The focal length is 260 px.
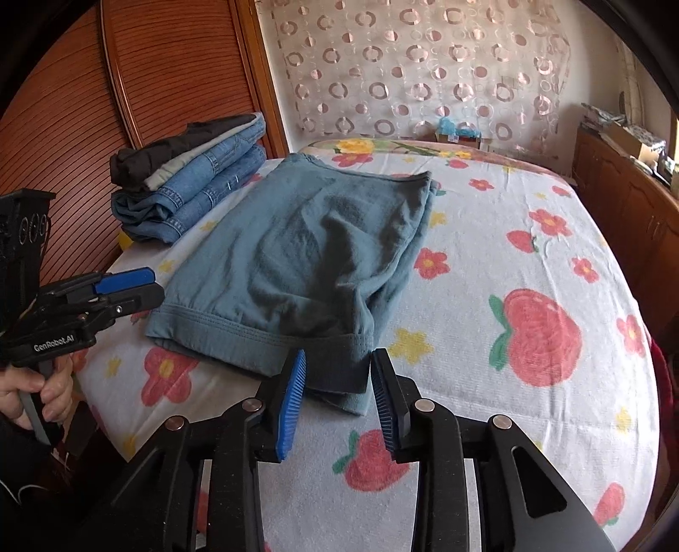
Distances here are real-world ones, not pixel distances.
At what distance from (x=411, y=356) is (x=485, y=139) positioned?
6.848 ft

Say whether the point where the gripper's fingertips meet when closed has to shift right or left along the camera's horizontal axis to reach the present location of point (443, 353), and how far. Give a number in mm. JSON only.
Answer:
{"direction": "right", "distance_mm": 65}

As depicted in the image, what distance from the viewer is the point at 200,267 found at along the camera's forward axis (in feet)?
0.737

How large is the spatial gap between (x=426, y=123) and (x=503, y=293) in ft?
6.638

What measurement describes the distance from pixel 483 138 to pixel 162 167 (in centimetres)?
207.2

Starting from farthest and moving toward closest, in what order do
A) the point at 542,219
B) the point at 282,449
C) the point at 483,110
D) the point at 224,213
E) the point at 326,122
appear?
the point at 326,122
the point at 483,110
the point at 224,213
the point at 542,219
the point at 282,449

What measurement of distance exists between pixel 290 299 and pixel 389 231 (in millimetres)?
107

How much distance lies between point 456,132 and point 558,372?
194.4 cm

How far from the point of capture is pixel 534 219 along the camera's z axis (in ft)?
0.750

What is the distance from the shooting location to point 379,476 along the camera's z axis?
0.373 ft

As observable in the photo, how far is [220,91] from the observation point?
2.770 ft

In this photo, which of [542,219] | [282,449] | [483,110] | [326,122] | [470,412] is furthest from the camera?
[326,122]

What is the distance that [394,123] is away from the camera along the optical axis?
1.746m

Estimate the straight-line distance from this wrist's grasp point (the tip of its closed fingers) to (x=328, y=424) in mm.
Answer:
45

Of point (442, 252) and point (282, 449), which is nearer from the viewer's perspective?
point (282, 449)

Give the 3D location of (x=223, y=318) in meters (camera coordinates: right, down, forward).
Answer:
(-0.085, 0.021, 0.182)

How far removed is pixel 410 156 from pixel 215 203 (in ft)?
1.005

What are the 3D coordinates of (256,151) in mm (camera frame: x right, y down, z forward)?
(-142, -239, 396)

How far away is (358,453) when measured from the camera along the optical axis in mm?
125

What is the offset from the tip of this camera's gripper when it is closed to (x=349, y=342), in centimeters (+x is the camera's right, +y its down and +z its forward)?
(0.5, -0.9, 0.8)

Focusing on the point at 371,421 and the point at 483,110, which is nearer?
the point at 371,421

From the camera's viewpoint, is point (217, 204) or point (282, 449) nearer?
point (282, 449)

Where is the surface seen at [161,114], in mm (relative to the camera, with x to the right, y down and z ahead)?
(-657, -649, 645)

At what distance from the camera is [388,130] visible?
1798mm

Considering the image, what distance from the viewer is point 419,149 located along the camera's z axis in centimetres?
118.0

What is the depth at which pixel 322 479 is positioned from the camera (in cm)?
12.0

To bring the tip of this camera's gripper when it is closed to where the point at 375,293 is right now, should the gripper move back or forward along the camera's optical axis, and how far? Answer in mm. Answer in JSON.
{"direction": "forward", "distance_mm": 57}
